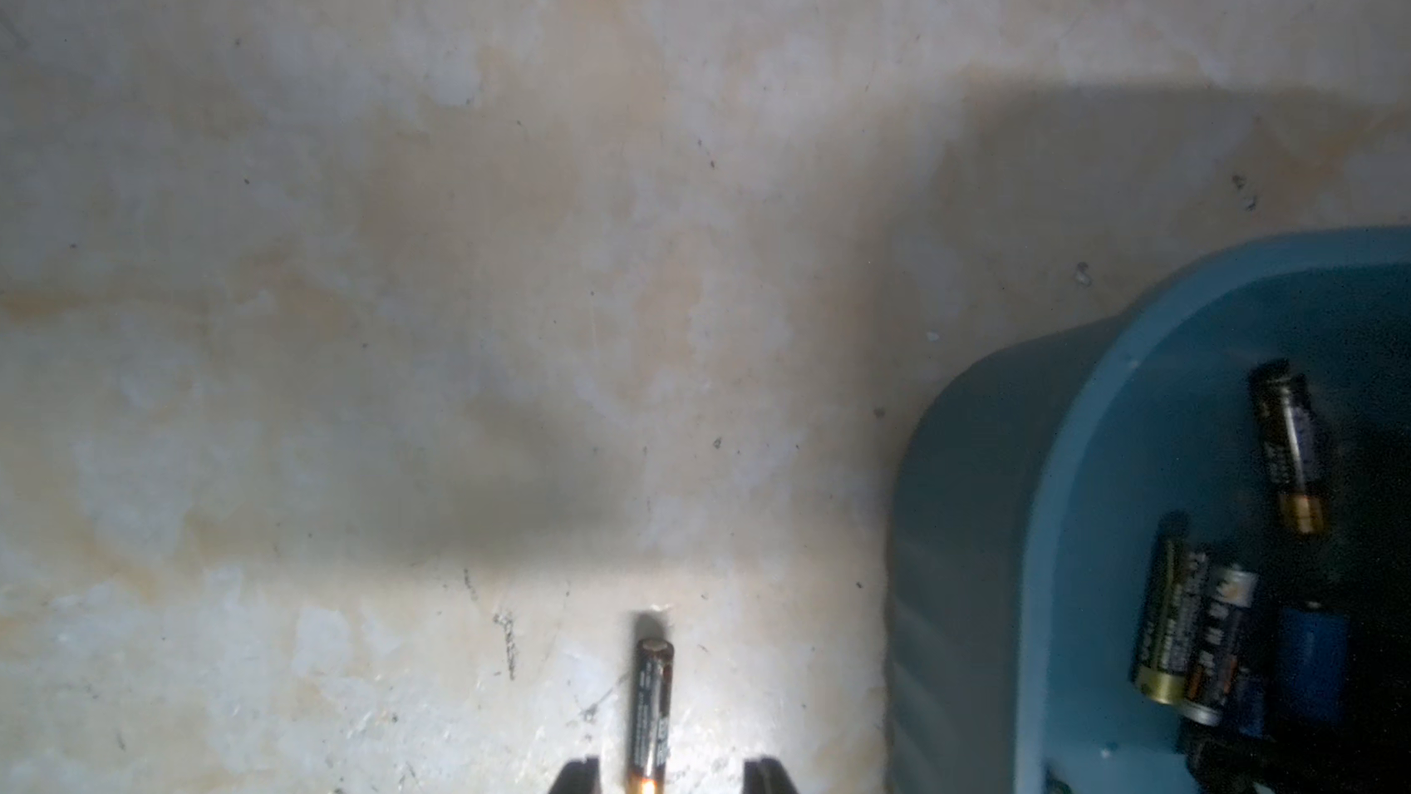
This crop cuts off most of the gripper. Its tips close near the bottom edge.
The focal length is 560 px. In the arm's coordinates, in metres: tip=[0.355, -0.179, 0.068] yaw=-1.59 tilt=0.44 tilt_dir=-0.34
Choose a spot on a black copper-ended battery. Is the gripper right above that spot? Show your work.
Black copper-ended battery: pixel (652, 653)
Where the gripper would land: (661, 676)
Error right in the image ~ -0.002 m
Error up in the image ~ 0.006 m
Image right, in the arm's axes = (cos(yaw), sin(yaw)) = (cos(-1.59), sin(-1.59)) = (-0.019, -1.000)
Image up, in the arm's axes = (-sin(yaw), cos(yaw)) = (1.000, -0.019)
Move = error right * image right + error up * image up = -0.002 * (-0.019, -1.000) + 0.006 * (1.000, -0.019) = (0.006, 0.002) m
Goal = tip + move = (0.355, -0.179) + (0.006, 0.002) = (0.361, -0.177) m
Length of the move = sqrt(0.006**2 + 0.002**2) = 0.006 m
Lined up (within 0.02 m)? 0.006 < 0.02, so yes
